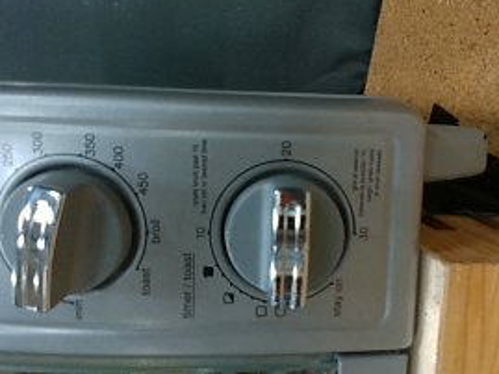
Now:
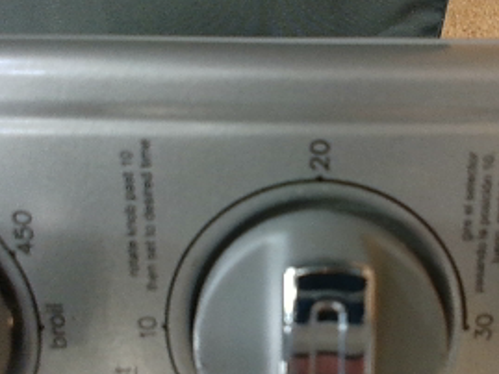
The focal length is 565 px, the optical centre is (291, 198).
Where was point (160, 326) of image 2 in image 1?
[207, 232]
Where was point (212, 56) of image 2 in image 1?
[237, 102]
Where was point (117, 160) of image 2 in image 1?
[191, 149]
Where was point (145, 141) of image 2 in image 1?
[204, 140]
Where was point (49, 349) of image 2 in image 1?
[150, 243]
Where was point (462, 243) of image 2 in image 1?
[352, 192]
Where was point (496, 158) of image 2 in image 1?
[367, 151]
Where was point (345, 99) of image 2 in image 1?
[298, 122]
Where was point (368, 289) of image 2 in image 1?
[308, 207]
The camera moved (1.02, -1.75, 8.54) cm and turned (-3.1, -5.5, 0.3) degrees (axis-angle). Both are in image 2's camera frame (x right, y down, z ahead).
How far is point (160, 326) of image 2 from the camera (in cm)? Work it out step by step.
Same point in image 1: (207, 232)
Lens distortion: small
Corrected for the turn = (207, 232) rotated by (3.1, 5.5, -0.3) degrees = (262, 201)
Parallax in y = 201 - 326 = -125 px
Pixels from centre = 201 - 198 = 3 px
Depth = (focal length * move down - pixels from centre * move ahead) / parallax = (565 * (-1.75) - 3 * 8.54) / (-125) = (-988.75 - 25.62) / (-125) = -1014.37 / (-125) = 8.1 cm
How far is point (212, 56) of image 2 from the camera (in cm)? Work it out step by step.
Same point in image 1: (237, 102)
Lens distortion: small
Corrected for the turn = (237, 102) rotated by (3.1, 5.5, -0.3) degrees = (291, 71)
Parallax in x = 291 - 212 = 79 px
Pixels from centre = 291 - 291 = 0 px
Depth = (focal length * move right - pixels from centre * move ahead) / parallax = (565 * 1.02 - 0 * 8.54) / 79 = (576.3 - 0) / 79 = 576.3 / 79 = 7.3 cm
